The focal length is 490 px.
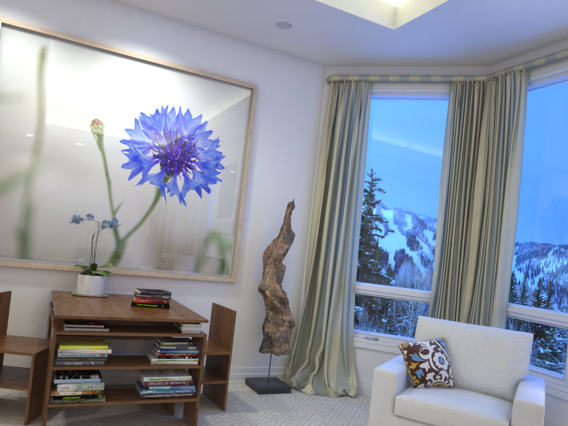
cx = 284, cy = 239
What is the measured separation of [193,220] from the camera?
3.47 metres

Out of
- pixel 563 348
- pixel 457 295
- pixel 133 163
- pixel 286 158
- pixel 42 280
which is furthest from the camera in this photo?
pixel 286 158

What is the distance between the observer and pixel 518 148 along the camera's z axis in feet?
10.6

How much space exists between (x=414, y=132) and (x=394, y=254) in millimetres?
953

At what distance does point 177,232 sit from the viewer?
11.2 feet

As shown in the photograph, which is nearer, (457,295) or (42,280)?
(42,280)

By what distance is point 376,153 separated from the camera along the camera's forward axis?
3842 millimetres

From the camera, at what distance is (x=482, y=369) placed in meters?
2.70

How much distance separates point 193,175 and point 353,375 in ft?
6.17

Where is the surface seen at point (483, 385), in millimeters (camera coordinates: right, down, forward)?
(1091, 799, 2680)

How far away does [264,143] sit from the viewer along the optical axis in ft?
12.1

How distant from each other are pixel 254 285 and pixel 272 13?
6.19 ft

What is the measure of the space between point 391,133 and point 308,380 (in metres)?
1.98

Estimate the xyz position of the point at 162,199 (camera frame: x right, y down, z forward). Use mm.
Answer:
(-830, -270, 3366)

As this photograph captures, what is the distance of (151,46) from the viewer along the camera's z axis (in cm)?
331

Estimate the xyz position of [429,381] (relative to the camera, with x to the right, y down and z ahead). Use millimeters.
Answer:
(784, 768, 2646)

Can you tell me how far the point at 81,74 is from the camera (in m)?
3.11

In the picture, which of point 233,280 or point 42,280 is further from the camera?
point 233,280

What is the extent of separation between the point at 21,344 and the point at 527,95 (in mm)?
3408

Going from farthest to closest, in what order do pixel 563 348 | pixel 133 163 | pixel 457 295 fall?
pixel 457 295
pixel 133 163
pixel 563 348

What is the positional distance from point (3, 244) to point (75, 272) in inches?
17.3

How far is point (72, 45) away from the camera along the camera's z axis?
121 inches
